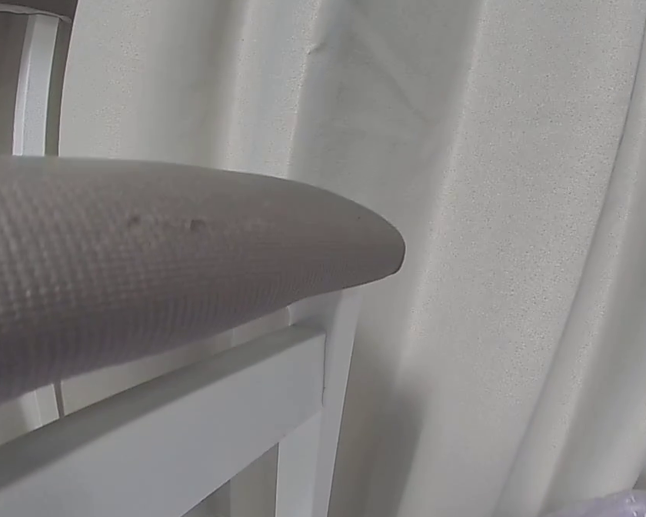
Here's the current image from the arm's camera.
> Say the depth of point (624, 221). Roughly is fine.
32 cm
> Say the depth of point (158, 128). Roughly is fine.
35 cm
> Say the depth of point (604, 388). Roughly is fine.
31 cm
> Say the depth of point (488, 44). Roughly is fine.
32 cm
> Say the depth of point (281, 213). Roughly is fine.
11 cm
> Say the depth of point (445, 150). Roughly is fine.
35 cm
